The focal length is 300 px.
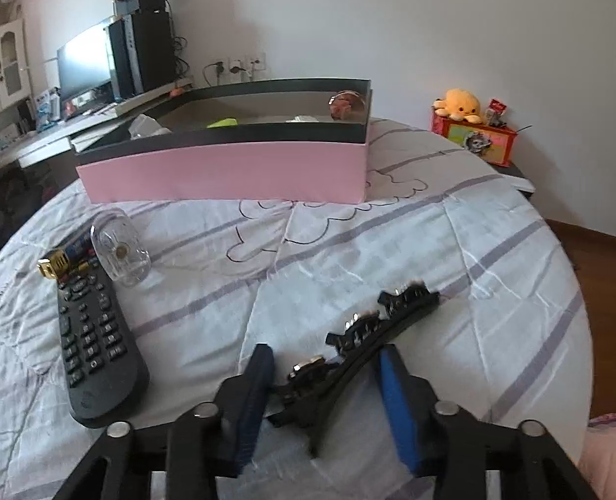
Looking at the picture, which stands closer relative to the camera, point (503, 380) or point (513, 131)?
point (503, 380)

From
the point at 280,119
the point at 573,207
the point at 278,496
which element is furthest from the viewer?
the point at 573,207

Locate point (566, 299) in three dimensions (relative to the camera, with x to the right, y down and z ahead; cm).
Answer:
(15.2, 2.5, 12.9)

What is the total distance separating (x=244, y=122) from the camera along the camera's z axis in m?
0.405

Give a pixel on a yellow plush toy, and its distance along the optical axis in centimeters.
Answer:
(460,104), 93.6 centimeters

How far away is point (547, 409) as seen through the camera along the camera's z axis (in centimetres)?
8.4

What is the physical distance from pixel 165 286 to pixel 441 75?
1.321m

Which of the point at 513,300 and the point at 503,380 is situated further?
the point at 513,300

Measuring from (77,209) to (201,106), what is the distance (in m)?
0.246

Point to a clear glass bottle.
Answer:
(122, 250)

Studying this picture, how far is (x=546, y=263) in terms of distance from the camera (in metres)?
0.151

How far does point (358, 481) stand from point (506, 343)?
90 mm

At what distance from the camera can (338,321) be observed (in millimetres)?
132

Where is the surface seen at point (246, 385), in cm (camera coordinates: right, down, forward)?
(-1.9, 4.2, 8.7)

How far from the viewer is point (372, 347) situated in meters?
0.114

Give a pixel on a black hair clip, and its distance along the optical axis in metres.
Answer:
(359, 358), 0.110 metres

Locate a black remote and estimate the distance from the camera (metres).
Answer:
[93,342], 0.114 metres

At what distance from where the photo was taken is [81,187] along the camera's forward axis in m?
0.298

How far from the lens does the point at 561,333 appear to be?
112 mm

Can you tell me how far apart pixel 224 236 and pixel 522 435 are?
18.5 centimetres

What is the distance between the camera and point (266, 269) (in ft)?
0.536
